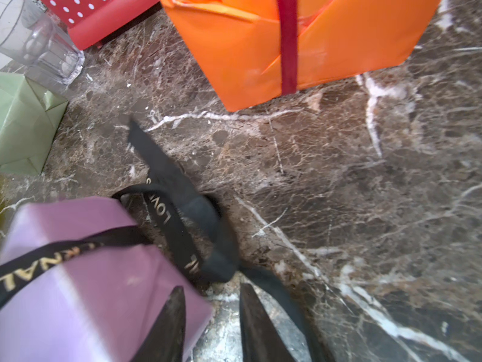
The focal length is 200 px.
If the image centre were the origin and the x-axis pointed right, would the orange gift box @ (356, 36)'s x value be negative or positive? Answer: positive
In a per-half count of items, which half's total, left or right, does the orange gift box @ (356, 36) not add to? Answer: left
